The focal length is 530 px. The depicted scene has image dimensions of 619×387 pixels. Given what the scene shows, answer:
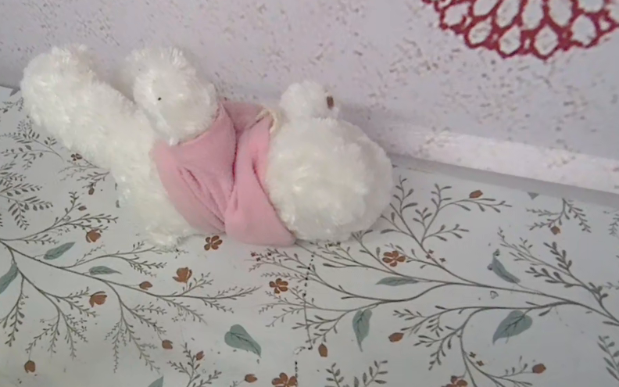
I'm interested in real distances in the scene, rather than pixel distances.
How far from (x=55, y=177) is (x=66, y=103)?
0.15 metres

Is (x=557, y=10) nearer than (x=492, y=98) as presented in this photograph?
Yes

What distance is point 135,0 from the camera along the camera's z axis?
562 millimetres

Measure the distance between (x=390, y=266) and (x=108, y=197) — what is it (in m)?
0.28

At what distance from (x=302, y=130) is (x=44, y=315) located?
9.97 inches

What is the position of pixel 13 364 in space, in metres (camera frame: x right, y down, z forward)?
(-0.233, 0.125, 0.364)

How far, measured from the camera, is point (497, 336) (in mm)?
385

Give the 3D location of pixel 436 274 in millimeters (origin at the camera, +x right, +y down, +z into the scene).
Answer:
(90, 59, 424)

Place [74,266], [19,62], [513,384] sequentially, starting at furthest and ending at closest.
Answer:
1. [19,62]
2. [74,266]
3. [513,384]

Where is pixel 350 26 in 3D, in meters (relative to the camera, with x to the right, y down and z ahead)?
(0.029, -0.135, 0.509)

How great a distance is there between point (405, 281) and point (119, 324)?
224 millimetres

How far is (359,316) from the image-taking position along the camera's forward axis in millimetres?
397

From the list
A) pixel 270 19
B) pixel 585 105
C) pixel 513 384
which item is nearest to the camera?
pixel 513 384

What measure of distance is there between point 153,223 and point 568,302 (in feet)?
1.00

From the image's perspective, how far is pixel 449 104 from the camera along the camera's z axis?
1.709ft

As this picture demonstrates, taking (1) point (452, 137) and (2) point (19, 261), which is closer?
(2) point (19, 261)

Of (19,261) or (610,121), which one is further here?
(610,121)

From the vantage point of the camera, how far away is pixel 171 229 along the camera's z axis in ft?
1.38

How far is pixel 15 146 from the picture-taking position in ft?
1.88

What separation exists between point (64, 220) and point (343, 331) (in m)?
0.29

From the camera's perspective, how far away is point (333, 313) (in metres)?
0.40

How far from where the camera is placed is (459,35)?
0.49 meters

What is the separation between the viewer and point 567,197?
0.48 metres
